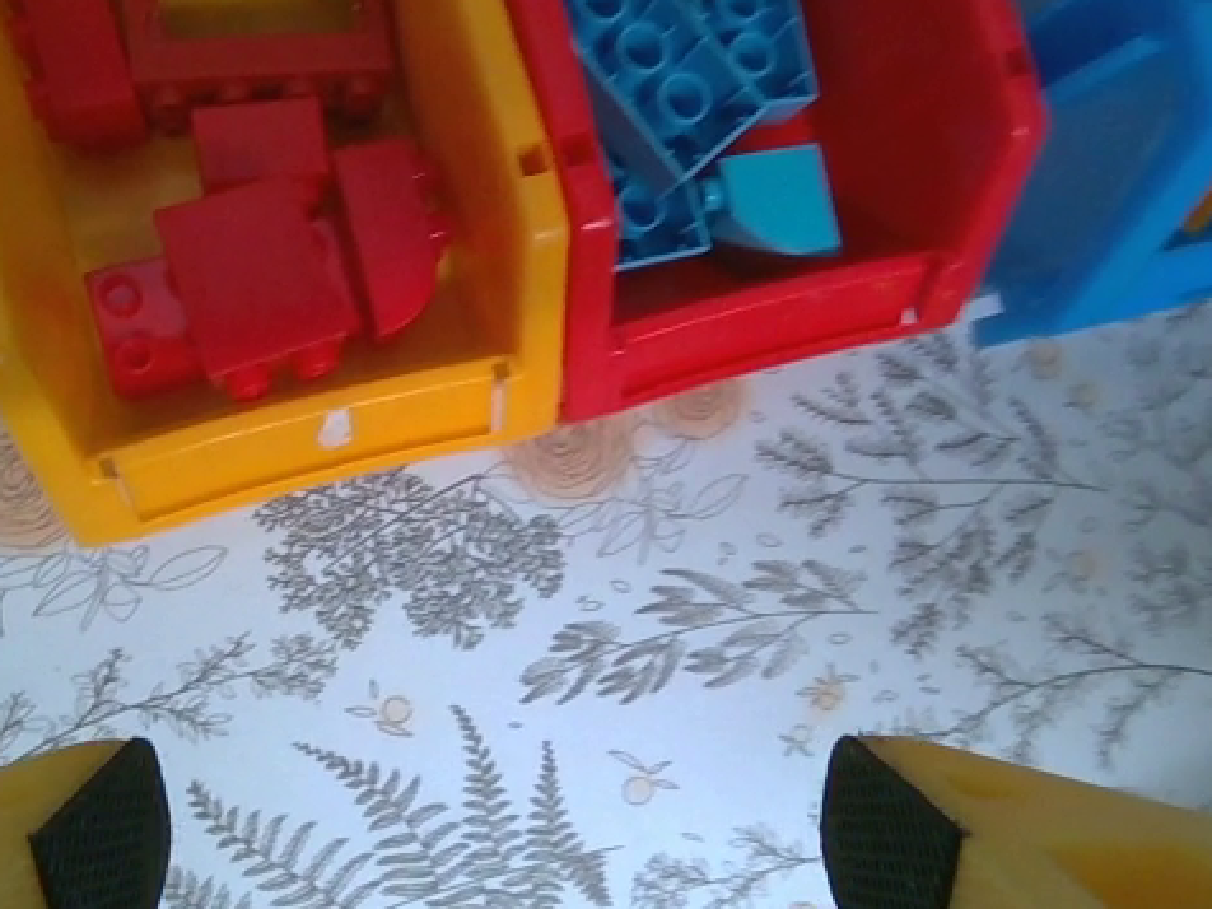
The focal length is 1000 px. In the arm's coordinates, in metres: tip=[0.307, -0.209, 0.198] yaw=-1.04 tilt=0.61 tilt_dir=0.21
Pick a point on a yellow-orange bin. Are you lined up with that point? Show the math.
Yellow-orange bin: at (304, 451)
Where the gripper would land if lowered vertically: (350, 627)
Error right in the picture ≈ -0.014 m
Error up in the picture ≈ 0.044 m
Picture right, in the arm's axes = (cos(yaw), sin(yaw)) = (cos(-1.04), sin(-1.04)) = (0.506, -0.862)
Picture up, in the arm's axes = (-sin(yaw), cos(yaw)) = (0.862, 0.506)
Move = error right * picture right + error up * picture up = -0.014 * (0.506, -0.862) + 0.044 * (0.862, 0.506) = (0.031, 0.034) m
New position = tip + move = (0.307, -0.209) + (0.031, 0.034) = (0.338, -0.175) m
Length of the move = sqrt(0.031^2 + 0.034^2) = 0.046 m
Lined up (within 0.02 m)? 0.046 >= 0.02, so no
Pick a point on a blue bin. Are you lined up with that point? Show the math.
Blue bin: at (1111, 243)
Where the gripper would land if lowered vertically: (350, 627)
Error right in the picture ≈ 0.174 m
Error up in the picture ≈ 0.091 m
Picture right, in the arm's axes = (cos(yaw), sin(yaw)) = (cos(-1.04), sin(-1.04)) = (0.506, -0.862)
Picture up, in the arm's axes = (-sin(yaw), cos(yaw)) = (0.862, 0.506)
Move = error right * picture right + error up * picture up = 0.174 * (0.506, -0.862) + 0.091 * (0.862, 0.506) = (0.166, -0.104) m
New position = tip + move = (0.307, -0.209) + (0.166, -0.104) = (0.473, -0.313) m
Length of the move = sqrt(0.166^2 + (-0.104)^2) = 0.196 m
Lined up (within 0.02 m)? 0.196 >= 0.02, so no
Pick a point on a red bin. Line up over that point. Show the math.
Red bin: at (777, 306)
Where the gripper would land if lowered vertically: (350, 627)
Error right in the picture ≈ 0.105 m
Error up in the picture ≈ 0.081 m
Picture right, in the arm's axes = (cos(yaw), sin(yaw)) = (cos(-1.04), sin(-1.04)) = (0.506, -0.862)
Picture up, in the arm's axes = (-sin(yaw), cos(yaw)) = (0.862, 0.506)
Move = error right * picture right + error up * picture up = 0.105 * (0.506, -0.862) + 0.081 * (0.862, 0.506) = (0.123, -0.050) m
New position = tip + move = (0.307, -0.209) + (0.123, -0.050) = (0.430, -0.259) m
Length of the move = sqrt(0.123^2 + (-0.050)^2) = 0.133 m
Lined up already (within 0.02 m)? 0.133 >= 0.02, so no
